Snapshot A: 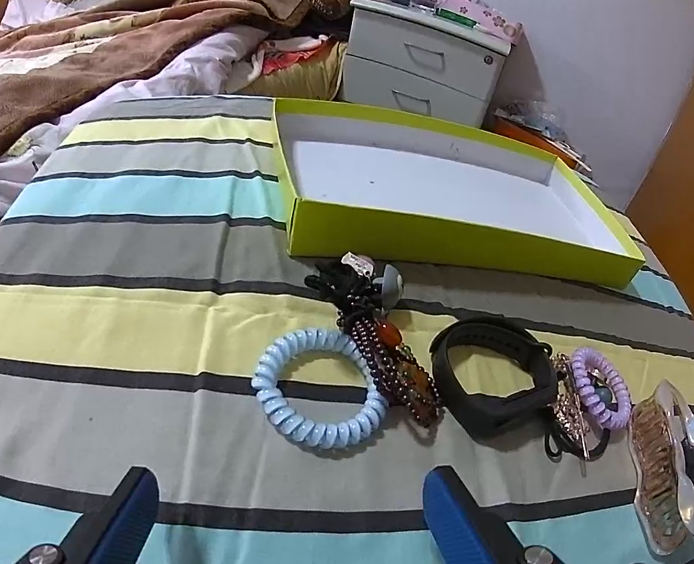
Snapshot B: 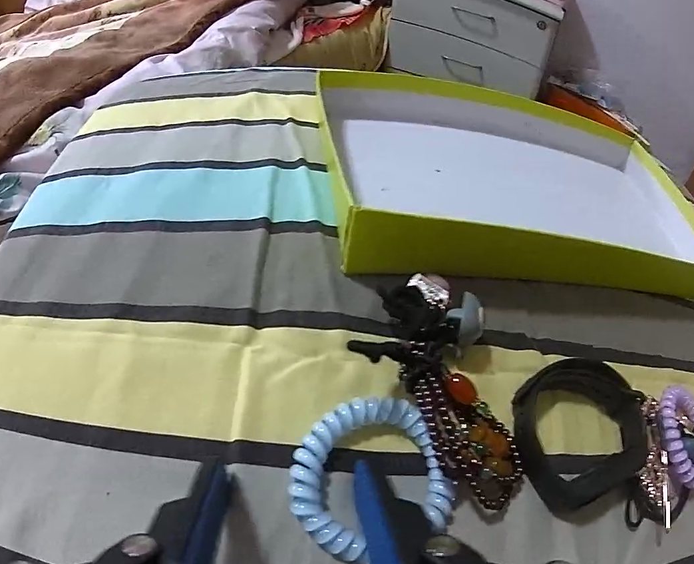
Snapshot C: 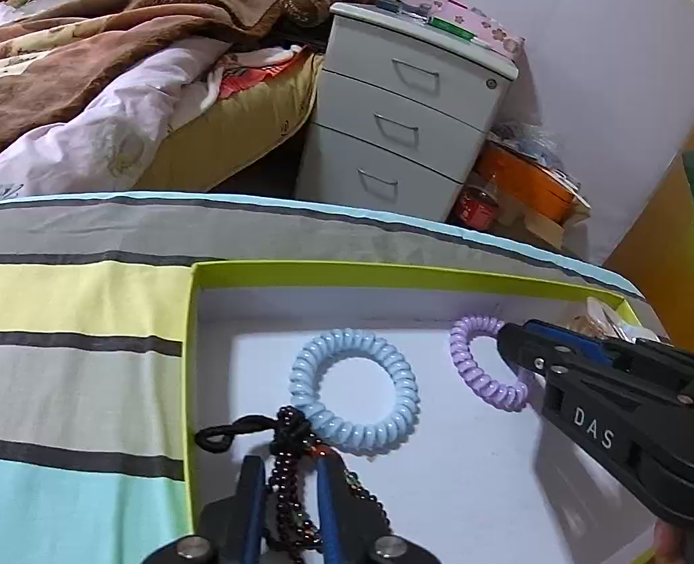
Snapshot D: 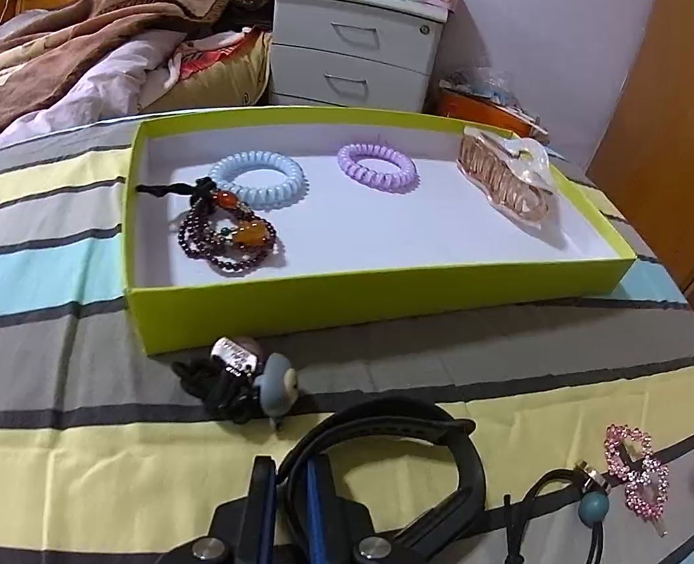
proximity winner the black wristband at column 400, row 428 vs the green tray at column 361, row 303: the black wristband
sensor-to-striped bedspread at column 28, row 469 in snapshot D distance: 95 millimetres
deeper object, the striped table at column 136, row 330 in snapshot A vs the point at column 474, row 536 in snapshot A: the striped table at column 136, row 330 in snapshot A
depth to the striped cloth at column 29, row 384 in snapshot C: 121 millimetres
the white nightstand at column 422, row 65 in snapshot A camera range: 929 millimetres
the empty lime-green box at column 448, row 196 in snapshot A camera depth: 290 millimetres
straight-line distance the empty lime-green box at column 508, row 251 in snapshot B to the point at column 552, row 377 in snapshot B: 55 millimetres
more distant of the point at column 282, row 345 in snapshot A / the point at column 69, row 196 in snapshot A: the point at column 69, row 196 in snapshot A
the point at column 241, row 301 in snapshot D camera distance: 132 millimetres
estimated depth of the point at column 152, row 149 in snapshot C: 465 millimetres
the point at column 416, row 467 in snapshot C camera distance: 145 millimetres
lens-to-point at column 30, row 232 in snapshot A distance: 185 millimetres
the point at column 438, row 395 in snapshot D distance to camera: 152 millimetres
